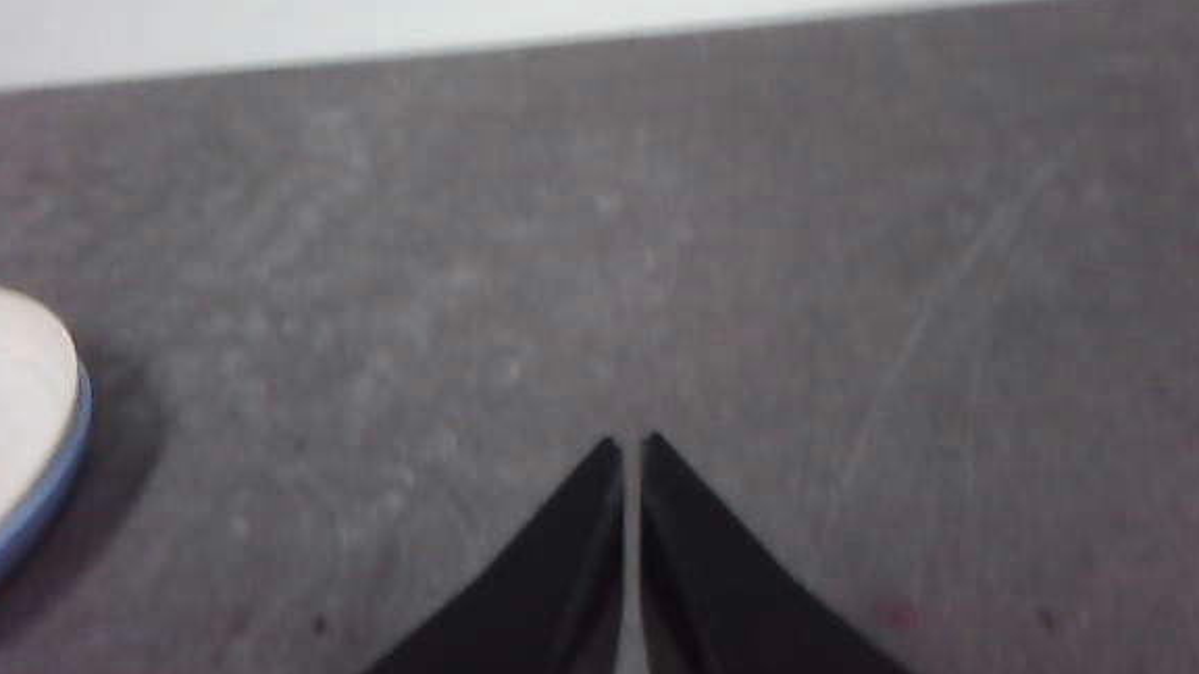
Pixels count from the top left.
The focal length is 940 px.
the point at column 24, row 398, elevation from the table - 2cm.
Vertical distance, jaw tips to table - 13cm.
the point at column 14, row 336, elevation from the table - 3cm.
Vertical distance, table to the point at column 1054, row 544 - 0cm.
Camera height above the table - 22cm.
